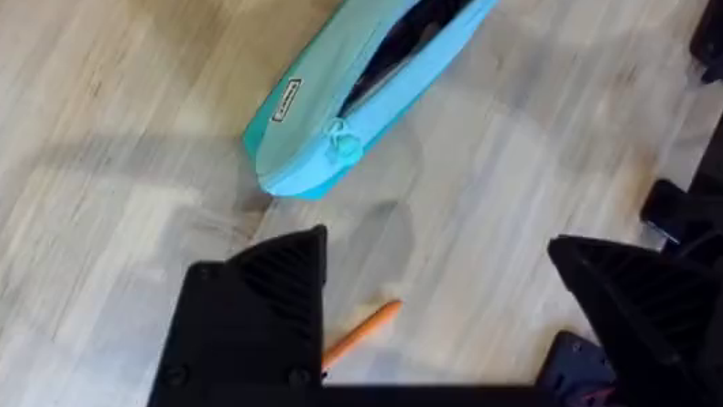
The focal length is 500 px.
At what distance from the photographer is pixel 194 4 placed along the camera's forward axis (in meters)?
0.36

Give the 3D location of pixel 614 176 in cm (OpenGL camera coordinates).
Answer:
(23.6, 2.5, -48.2)

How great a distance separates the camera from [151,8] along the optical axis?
0.35 m

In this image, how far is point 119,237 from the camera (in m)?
0.35

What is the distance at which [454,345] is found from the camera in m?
0.43

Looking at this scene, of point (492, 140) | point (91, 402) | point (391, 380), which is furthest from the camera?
point (492, 140)

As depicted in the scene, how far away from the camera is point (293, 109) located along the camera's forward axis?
0.33 metres

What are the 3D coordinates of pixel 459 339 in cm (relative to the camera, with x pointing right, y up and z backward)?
(8.4, -11.7, -43.0)

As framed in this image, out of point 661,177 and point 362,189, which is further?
point 661,177

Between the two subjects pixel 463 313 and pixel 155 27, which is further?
pixel 463 313

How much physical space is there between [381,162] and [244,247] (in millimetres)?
130

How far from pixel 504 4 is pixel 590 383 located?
1.136 ft

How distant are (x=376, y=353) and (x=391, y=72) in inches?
8.80

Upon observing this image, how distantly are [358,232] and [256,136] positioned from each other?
11.1cm

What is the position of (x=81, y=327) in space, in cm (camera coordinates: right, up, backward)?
(-19.9, -8.8, -33.8)

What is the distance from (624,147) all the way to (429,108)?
0.660 feet

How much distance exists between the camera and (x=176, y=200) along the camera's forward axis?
35.9 cm

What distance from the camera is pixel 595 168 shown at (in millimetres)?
476

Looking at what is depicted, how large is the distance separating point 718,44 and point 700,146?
3.80 inches

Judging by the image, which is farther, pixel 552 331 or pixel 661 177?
pixel 661 177

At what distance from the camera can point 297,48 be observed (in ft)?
1.27

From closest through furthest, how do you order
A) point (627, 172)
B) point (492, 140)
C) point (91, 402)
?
point (91, 402) → point (492, 140) → point (627, 172)

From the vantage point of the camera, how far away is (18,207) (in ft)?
1.07
